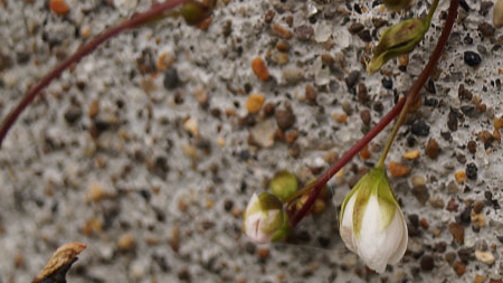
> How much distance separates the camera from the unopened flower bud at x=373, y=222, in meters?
Seen from the camera, the unopened flower bud at x=373, y=222 lies at a depth of 0.119 meters.
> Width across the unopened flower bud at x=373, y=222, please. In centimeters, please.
The unopened flower bud at x=373, y=222 has a width of 0.7 centimeters.
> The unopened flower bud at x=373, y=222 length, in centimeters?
The estimated length of the unopened flower bud at x=373, y=222 is 1.1 centimeters.
